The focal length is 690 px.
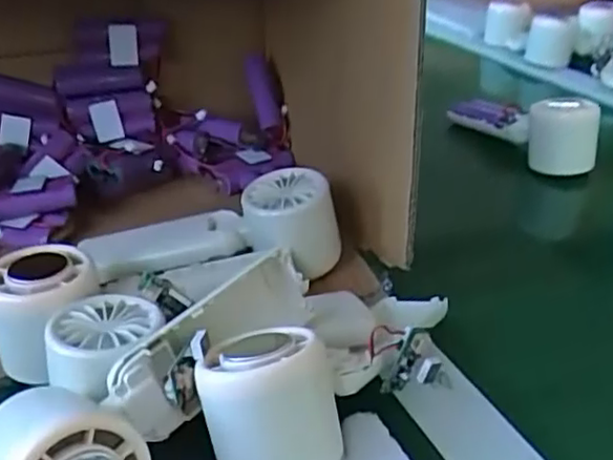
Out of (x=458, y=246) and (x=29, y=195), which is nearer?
(x=29, y=195)

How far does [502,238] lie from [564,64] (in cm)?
33.1

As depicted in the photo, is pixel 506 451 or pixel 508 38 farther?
pixel 508 38

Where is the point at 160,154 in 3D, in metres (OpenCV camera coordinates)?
(-0.114, -0.059, 0.539)

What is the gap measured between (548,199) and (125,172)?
372 mm

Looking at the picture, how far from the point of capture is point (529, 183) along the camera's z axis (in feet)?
2.063

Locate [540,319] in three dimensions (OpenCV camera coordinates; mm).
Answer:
(238, 91, 704)

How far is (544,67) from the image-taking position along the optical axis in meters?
0.866

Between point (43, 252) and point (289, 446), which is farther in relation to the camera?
point (43, 252)

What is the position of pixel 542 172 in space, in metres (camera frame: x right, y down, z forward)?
(0.206, -0.050, 0.604)

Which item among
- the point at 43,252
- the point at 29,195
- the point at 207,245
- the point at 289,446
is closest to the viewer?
the point at 289,446

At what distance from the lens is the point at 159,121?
0.548 m

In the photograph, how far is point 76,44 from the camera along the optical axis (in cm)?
52.6

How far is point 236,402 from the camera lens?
10.77 inches

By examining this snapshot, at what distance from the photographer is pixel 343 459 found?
0.994ft

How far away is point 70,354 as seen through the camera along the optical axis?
30.1cm

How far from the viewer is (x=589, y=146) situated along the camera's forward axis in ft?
1.892

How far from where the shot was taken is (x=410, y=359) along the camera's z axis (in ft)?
1.094

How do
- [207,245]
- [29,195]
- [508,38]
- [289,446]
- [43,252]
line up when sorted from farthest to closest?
[508,38] → [29,195] → [207,245] → [43,252] → [289,446]

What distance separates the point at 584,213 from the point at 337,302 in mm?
341

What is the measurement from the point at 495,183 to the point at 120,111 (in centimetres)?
35.9

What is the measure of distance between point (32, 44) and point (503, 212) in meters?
0.444

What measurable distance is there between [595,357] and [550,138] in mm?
267
